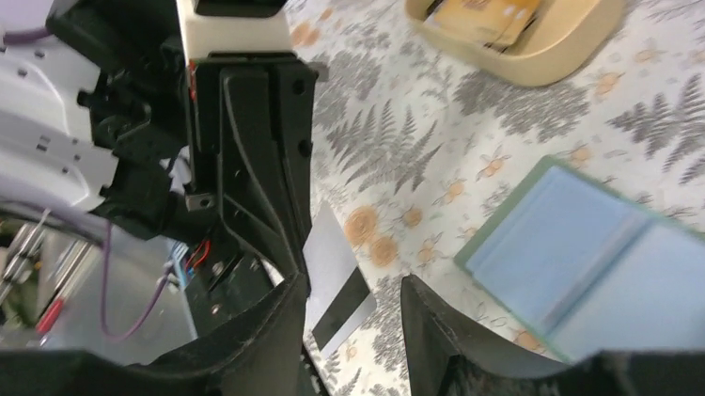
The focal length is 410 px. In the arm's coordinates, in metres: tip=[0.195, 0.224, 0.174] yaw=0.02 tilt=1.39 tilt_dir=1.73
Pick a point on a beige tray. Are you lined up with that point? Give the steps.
Beige tray: pixel (557, 51)
Where the gripper would land if it went straight down: (510, 348)
Offset right in the image ≈ 0.080 m
Offset up in the image ≈ 0.187 m
Image right, in the arm's axes = (cos(yaw), sin(yaw)) = (cos(0.02), sin(0.02)) = (1.000, 0.020)
Image up, in the arm's axes = (-sin(yaw), cos(yaw)) = (-0.020, 1.000)
Move = offset right × image right + offset up × image up = 0.080 × (1.000, 0.020) + 0.187 × (-0.020, 1.000) = (0.076, 0.189) m
Goal = tip + move = (0.195, 0.224) + (0.076, 0.189) = (0.271, 0.413) m
Length of the move = √(0.076² + 0.189²) = 0.204 m
Lined up (within 0.02 m)? 0.204 ≥ 0.02, so no
